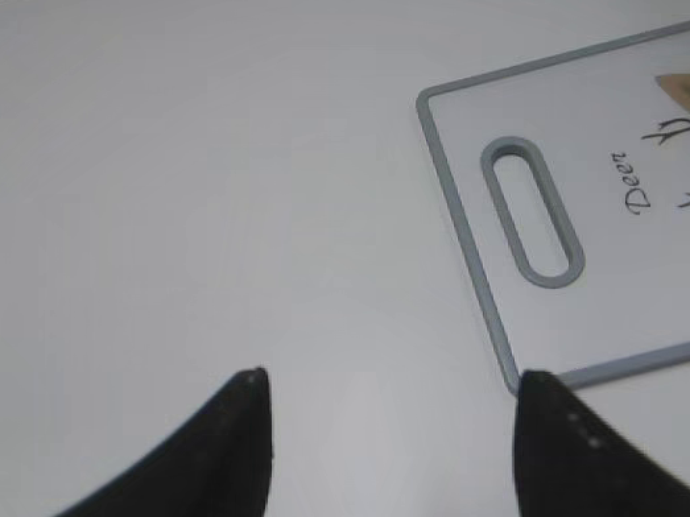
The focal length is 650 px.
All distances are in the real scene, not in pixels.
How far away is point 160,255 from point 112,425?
4.31 inches

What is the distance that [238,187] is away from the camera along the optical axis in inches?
17.56

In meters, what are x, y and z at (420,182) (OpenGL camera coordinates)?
(0.050, 0.050, -0.425)

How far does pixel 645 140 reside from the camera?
1.332 feet

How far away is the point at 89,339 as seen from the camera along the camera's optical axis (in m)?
0.415

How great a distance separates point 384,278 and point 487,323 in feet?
0.226

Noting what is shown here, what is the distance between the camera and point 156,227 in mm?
443

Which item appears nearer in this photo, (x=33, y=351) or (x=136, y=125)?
(x=33, y=351)

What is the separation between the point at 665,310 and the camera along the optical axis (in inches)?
14.09

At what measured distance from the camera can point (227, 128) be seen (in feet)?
1.539

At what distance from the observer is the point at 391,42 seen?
0.479m

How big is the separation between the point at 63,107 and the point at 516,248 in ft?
1.156

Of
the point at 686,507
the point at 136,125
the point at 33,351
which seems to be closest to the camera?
the point at 686,507

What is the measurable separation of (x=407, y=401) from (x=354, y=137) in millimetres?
187

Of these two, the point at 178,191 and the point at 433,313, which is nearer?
the point at 433,313

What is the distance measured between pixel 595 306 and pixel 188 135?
301mm

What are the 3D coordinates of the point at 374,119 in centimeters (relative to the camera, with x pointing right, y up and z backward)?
(2.0, 9.8, -45.3)

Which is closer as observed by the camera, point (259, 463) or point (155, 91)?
point (259, 463)

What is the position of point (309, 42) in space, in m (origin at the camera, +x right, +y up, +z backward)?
(-0.027, 0.164, -0.492)

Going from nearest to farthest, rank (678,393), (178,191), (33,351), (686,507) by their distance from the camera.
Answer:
(686,507), (678,393), (33,351), (178,191)

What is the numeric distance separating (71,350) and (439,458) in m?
0.234

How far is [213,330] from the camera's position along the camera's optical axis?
404 mm

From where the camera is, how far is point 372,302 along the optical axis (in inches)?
15.54
